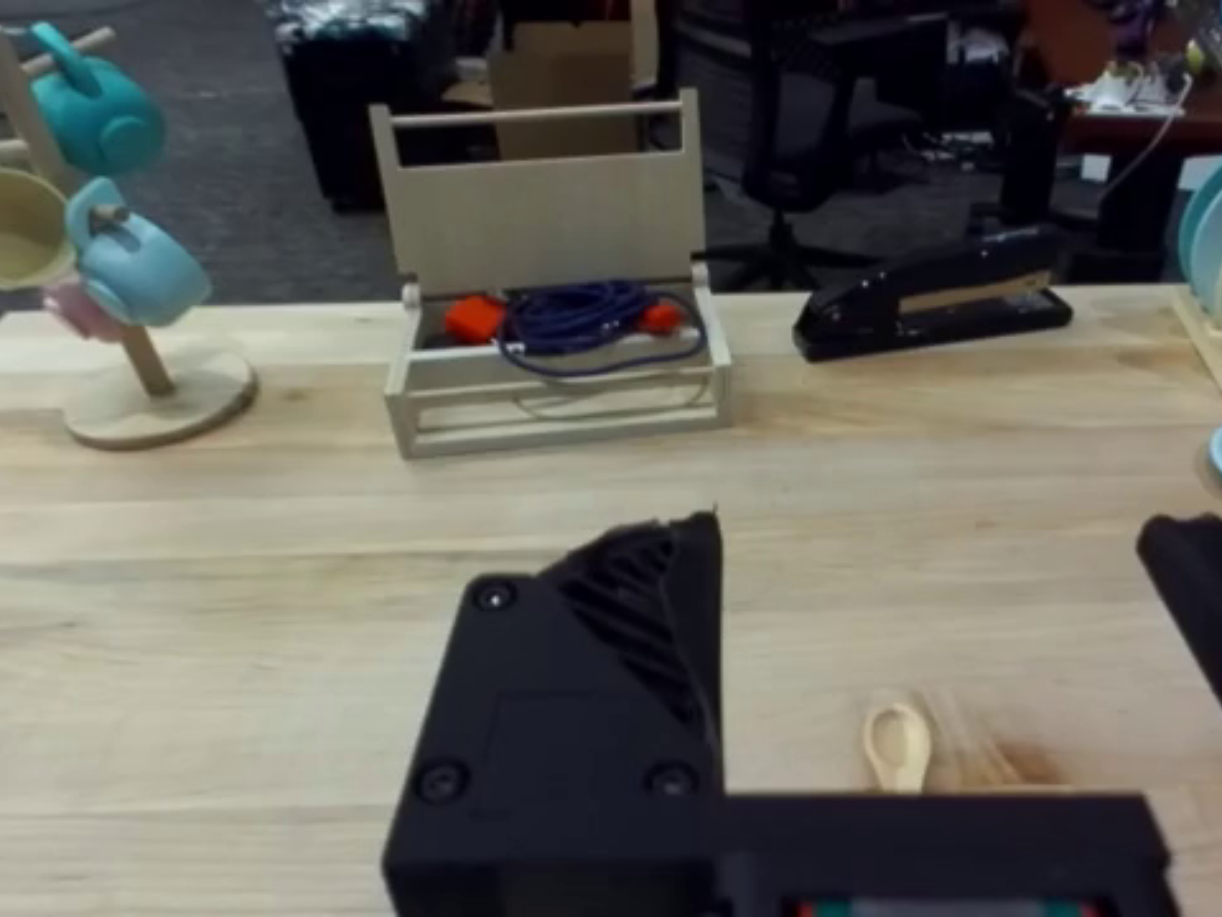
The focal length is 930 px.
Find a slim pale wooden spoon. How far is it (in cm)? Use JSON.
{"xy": [897, 737], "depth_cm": 35.0}
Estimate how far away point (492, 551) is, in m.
0.442
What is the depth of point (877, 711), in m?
0.358
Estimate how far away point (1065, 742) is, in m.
0.349
